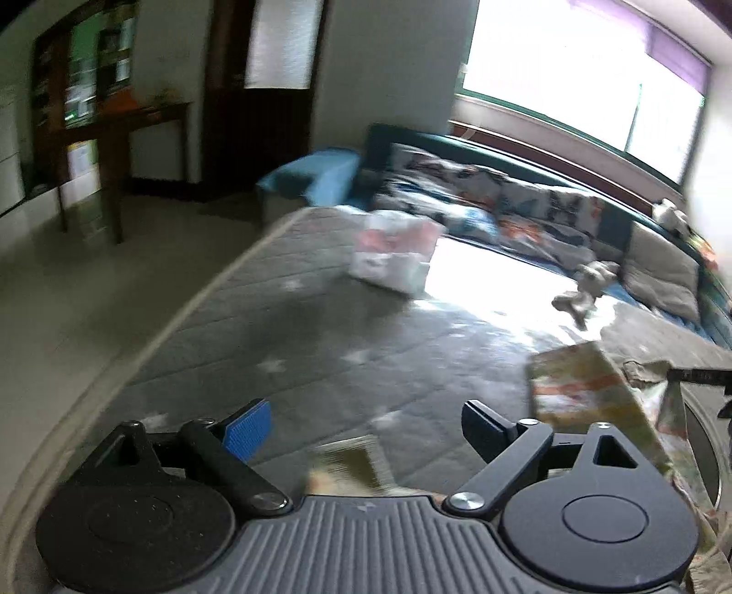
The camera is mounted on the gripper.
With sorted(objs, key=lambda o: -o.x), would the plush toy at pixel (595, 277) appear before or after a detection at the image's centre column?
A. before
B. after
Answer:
A
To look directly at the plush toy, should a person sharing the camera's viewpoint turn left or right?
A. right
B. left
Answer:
A
